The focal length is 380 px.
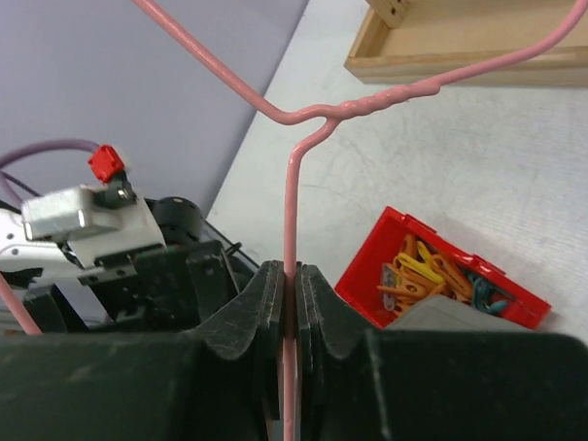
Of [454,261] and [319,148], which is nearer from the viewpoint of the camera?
[454,261]

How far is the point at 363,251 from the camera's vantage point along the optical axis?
1.469 feet

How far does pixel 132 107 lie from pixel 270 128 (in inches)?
10.76

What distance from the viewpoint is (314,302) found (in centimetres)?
9.6

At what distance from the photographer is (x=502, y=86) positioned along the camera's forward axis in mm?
464

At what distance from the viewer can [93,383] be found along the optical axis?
31 mm

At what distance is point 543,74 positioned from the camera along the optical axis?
16.03 inches

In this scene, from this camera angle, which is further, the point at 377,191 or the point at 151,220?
the point at 377,191

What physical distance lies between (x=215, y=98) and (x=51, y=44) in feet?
1.00

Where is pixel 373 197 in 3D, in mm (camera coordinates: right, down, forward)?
(116, -33, 558)

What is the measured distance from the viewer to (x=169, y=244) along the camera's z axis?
0.31 m

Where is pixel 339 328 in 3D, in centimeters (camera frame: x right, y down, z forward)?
(0.9, 2.2, 8.0)

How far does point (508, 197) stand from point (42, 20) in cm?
73.4

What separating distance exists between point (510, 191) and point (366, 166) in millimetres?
213

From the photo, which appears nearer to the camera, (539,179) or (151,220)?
(151,220)

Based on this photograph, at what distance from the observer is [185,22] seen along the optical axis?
0.72 meters

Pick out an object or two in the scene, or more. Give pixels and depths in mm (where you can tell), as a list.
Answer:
- red bin [410,246]: 451 mm
- pink hanger [290,207]

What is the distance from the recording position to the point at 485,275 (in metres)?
0.35
